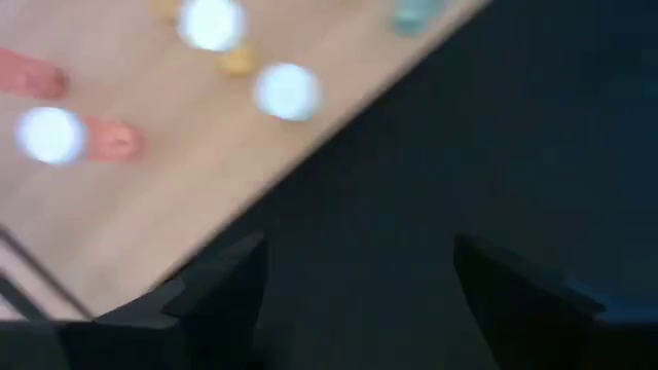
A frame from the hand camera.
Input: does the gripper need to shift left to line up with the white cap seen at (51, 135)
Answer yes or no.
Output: Yes
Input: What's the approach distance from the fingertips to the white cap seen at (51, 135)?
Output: 5.2 centimetres
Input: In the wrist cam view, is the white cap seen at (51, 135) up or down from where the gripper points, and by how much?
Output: Up: 2.7 centimetres
